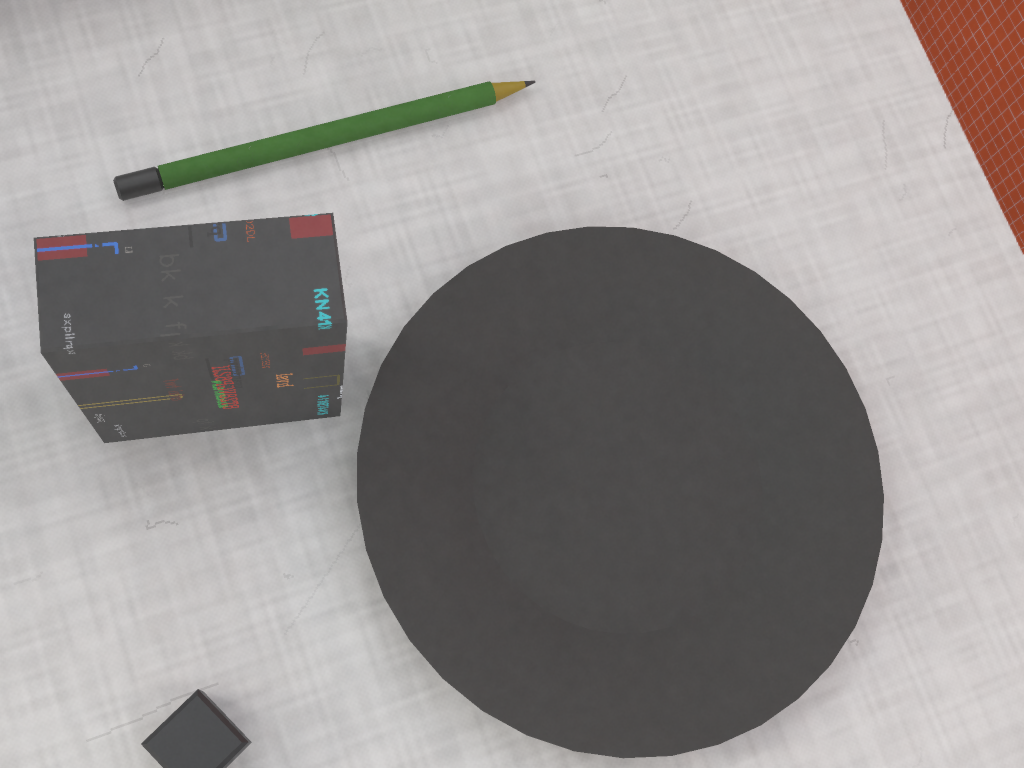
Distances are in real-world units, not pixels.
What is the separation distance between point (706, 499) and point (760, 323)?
0.062 m

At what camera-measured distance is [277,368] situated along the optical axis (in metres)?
0.329

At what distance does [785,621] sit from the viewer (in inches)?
15.01

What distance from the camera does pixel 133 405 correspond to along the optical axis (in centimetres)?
34.1

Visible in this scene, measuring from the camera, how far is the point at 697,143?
1.436ft

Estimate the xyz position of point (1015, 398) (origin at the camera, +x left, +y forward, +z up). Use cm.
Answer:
(-17.7, 42.9, -0.5)

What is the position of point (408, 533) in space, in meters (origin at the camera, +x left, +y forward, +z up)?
(0.031, 0.370, -0.045)

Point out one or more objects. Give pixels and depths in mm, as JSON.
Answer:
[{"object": "pen", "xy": [312, 138], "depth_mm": 407}, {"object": "cube", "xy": [196, 736], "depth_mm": 337}]

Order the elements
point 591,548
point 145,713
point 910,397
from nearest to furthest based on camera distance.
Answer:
point 145,713 < point 591,548 < point 910,397

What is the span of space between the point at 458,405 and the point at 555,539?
52mm

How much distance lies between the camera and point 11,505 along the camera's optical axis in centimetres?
36.6

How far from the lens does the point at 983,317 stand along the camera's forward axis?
436 millimetres

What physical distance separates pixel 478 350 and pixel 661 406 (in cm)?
6.4

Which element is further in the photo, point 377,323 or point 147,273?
point 377,323

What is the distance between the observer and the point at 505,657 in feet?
1.196

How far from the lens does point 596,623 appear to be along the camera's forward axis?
0.379 metres

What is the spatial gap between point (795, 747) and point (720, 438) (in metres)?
0.100

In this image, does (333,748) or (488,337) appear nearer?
(333,748)
